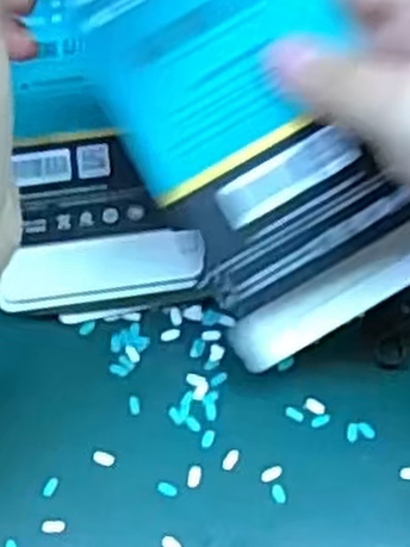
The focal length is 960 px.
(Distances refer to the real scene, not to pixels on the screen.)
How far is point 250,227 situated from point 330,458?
0.093 m

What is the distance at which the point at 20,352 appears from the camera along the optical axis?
356 millimetres

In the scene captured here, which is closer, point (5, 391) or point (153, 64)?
point (153, 64)

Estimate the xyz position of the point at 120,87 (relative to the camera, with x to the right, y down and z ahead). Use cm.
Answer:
(-2.7, -6.0, 31.2)

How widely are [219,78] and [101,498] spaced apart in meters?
0.151

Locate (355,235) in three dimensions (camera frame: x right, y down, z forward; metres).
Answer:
(0.050, -0.012, 0.321)

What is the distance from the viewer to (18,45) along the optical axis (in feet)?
1.042

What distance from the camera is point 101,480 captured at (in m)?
0.338

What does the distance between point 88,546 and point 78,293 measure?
0.095 metres

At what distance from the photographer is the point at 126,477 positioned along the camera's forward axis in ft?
1.114

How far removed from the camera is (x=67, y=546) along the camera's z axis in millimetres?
328

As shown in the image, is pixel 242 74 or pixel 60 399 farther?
pixel 60 399

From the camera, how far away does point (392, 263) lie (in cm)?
33.3

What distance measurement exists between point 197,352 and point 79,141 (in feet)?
0.315

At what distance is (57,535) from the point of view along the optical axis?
1.081 feet

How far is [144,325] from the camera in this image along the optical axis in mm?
365

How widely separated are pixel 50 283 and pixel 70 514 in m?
0.087

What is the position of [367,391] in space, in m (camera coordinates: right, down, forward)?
(0.061, 0.044, 0.356)

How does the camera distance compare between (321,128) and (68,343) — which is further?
(68,343)

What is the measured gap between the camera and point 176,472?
13.39 inches

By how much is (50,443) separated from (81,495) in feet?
0.073
